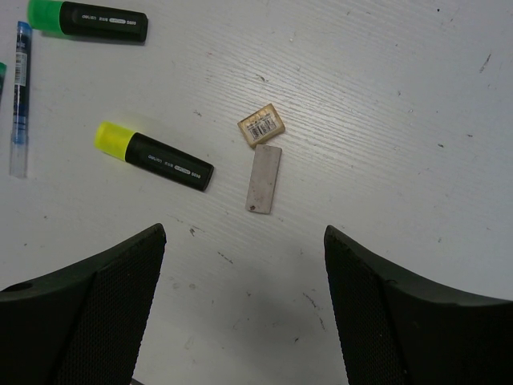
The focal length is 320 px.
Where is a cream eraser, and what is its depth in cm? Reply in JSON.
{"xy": [264, 124], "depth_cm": 25.0}
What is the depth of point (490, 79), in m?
0.235
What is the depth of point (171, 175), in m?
0.264
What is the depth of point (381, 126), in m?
0.248
